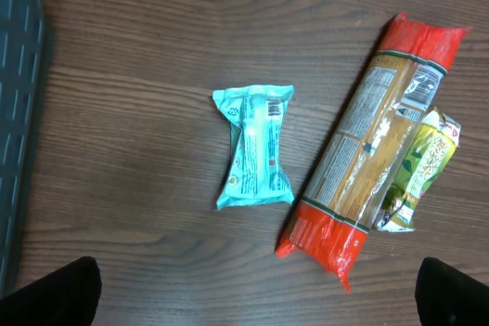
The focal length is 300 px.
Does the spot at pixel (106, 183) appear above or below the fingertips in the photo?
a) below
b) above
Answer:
b
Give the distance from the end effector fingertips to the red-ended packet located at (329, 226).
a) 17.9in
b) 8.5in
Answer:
b
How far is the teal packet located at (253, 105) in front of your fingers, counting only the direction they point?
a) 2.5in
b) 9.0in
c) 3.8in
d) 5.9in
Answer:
b
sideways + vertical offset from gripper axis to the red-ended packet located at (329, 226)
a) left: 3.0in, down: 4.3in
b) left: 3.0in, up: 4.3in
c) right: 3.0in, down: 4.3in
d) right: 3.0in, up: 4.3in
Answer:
c
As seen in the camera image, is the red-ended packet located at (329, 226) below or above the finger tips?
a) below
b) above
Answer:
b
